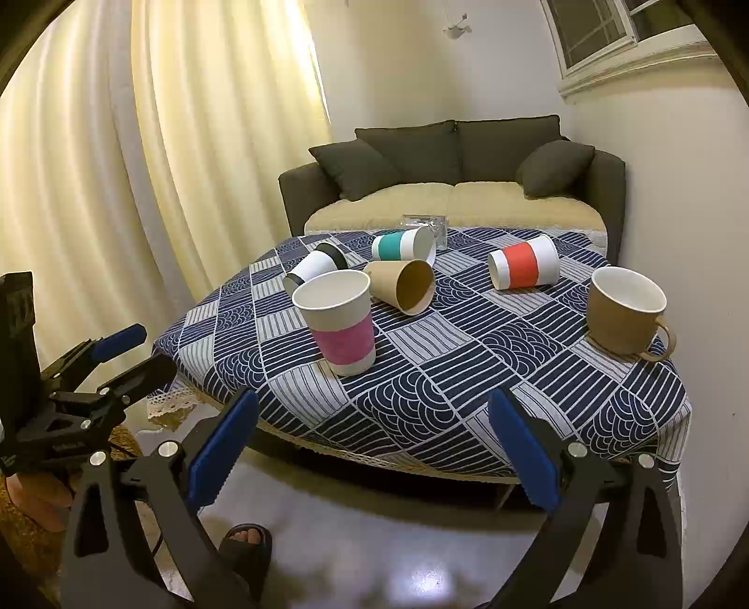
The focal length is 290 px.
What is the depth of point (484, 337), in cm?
29.7
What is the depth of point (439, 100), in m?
1.209
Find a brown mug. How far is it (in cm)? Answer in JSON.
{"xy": [609, 297], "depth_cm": 20.6}
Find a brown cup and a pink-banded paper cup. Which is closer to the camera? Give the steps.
Brown cup: at (404, 284), depth ≈ 36.6 cm
Pink-banded paper cup: at (352, 337), depth ≈ 26.3 cm
Comparison: 26.3 < 36.6
Answer: pink-banded paper cup
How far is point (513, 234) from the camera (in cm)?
54.4
